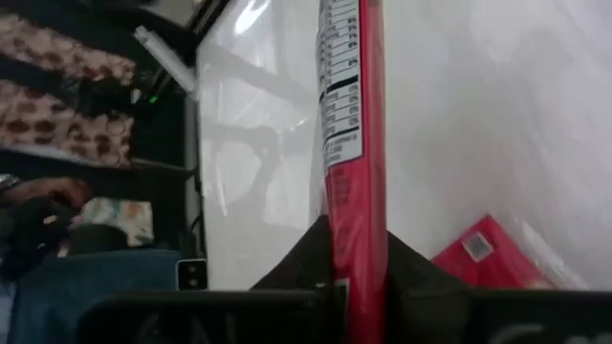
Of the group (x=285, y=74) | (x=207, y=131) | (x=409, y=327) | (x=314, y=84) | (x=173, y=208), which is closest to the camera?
(x=409, y=327)

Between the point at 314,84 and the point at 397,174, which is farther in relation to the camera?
the point at 314,84

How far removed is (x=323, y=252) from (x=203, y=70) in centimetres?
54.9

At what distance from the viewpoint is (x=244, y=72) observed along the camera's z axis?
43.7cm

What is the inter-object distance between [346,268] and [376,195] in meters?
0.018

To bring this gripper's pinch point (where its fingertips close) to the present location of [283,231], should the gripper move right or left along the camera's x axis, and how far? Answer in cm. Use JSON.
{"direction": "left", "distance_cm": 3.5}

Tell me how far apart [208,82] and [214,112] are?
7.3cm

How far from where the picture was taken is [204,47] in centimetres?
56.4

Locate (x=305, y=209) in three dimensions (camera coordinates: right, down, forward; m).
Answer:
(-0.001, 0.035, 0.304)

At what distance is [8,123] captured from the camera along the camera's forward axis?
6.004 feet

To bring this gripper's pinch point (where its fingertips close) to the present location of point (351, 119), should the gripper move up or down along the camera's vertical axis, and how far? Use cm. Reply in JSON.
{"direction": "up", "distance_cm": 3.2}

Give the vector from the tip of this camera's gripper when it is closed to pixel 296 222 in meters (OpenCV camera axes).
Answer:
(-0.020, 0.030, 0.199)

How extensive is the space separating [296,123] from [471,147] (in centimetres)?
18.0

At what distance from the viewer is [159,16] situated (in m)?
0.536

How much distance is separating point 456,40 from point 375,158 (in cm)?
19.7

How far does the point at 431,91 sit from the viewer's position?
229 millimetres

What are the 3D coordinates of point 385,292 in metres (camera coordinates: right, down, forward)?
(0.017, 0.025, 0.064)

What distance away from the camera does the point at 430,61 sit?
0.766ft

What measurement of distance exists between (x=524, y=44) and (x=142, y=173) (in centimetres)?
250.3

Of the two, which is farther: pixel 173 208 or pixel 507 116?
pixel 173 208

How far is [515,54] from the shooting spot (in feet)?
0.631

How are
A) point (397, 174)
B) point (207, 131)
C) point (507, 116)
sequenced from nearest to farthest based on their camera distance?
point (507, 116) → point (397, 174) → point (207, 131)

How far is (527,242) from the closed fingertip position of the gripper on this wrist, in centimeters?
12.9

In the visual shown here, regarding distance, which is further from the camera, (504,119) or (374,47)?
(504,119)

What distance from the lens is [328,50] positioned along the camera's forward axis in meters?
0.086

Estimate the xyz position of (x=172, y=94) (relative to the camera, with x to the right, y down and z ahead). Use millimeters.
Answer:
(-301, -179, 691)

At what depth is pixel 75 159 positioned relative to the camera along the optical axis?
2.008m
